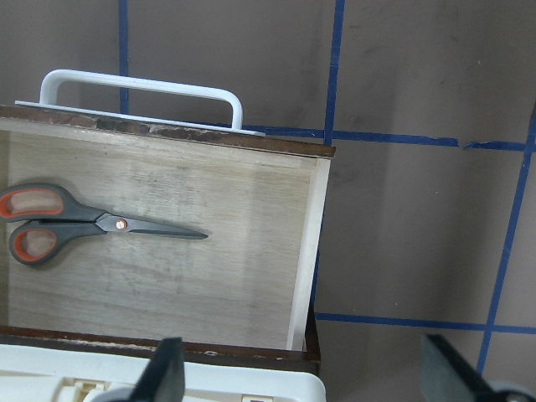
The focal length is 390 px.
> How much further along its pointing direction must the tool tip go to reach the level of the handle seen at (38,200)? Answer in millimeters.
196 mm.
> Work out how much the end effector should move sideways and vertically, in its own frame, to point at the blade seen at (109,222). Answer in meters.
0.159 m left, 0.021 m up.
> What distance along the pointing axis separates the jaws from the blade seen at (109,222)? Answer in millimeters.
197 mm.
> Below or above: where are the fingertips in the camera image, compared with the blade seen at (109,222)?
Below.
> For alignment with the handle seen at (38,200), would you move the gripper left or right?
Left.
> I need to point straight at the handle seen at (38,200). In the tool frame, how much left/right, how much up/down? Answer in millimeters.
223 mm left, 41 mm up.
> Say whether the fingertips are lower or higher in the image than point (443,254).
Lower.
